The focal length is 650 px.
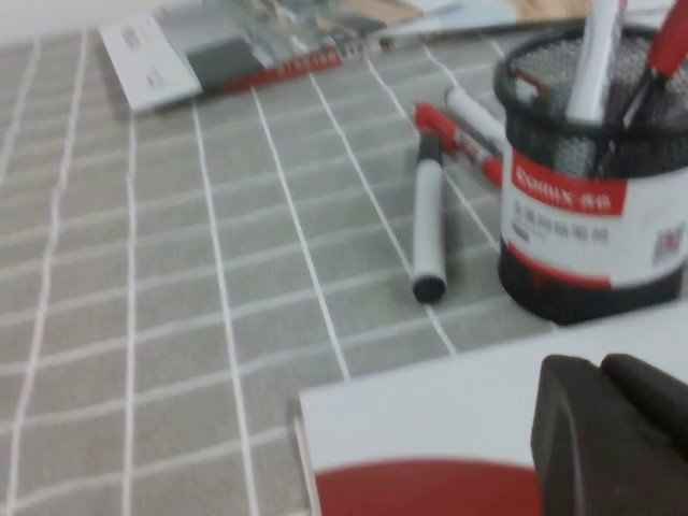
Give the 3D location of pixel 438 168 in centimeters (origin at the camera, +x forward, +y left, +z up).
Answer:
(38.2, -5.9, 5.8)

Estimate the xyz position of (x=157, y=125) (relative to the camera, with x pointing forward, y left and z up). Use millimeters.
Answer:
(496, 136, 107)

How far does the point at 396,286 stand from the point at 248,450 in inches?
4.41

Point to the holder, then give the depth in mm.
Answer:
[586,204], 254 mm

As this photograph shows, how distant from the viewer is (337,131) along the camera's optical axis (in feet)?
1.496

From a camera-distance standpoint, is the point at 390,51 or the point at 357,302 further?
the point at 390,51

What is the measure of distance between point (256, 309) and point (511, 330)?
0.125m

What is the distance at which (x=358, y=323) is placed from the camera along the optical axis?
0.314m

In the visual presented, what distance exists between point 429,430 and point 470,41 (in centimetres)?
38.0

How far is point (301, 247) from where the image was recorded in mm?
363

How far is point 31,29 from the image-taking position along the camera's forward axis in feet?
2.156

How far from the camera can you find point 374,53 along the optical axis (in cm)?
54.1

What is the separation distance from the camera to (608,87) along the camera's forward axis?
278 millimetres

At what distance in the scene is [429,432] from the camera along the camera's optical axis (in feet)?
0.846

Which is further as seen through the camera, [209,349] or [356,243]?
[356,243]

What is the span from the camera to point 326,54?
52.2 centimetres

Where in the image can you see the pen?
(427, 220)

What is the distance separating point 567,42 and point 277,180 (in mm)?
195

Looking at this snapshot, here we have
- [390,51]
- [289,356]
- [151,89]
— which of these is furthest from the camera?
[390,51]
